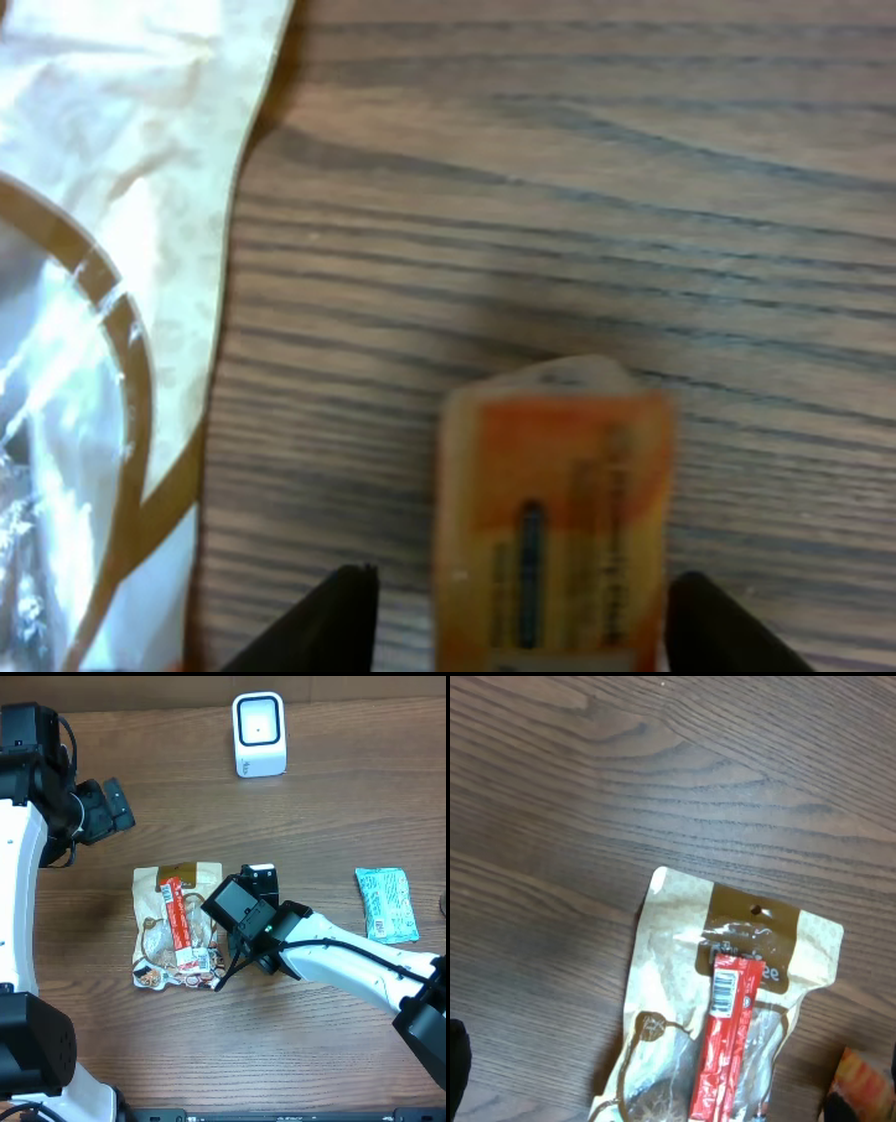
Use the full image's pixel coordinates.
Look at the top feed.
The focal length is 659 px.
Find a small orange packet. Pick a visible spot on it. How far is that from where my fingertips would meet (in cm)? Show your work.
Where the fingertips would meet: pixel (525, 603), depth ≈ 9.5 cm
Small orange packet: pixel (557, 537), depth ≈ 7.7 cm
Forward = object depth - fingertip depth = 7.7 - 9.5 = -1.8 cm
Right of the fingertips ≈ 0.4 cm
Down from the fingertips ≈ -1.4 cm
Straight-line distance = √(forward² + right² + down²) = √((-1.8)² + 0.4² + (-1.4)²) = 2.3 cm
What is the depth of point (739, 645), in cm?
6.9
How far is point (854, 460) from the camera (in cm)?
11.5
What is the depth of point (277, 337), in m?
0.123
